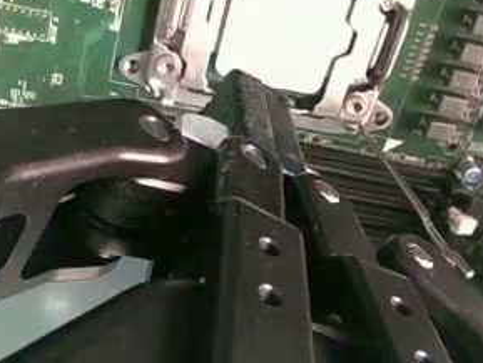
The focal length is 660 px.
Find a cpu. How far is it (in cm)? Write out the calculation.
Pixel: (286, 24)
Endpoints: (226, 8), (350, 43)
Apparent span = √((350 - 226)² + (43 - 8)²) = 129 px
Physical span ≈ 4.5 cm
Depth = focal length · physical span / apparent span = 660 · 4.5 / 129 = 23.0 cm
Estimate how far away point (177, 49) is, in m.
0.23
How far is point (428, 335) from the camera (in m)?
0.09
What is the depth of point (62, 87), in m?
0.25
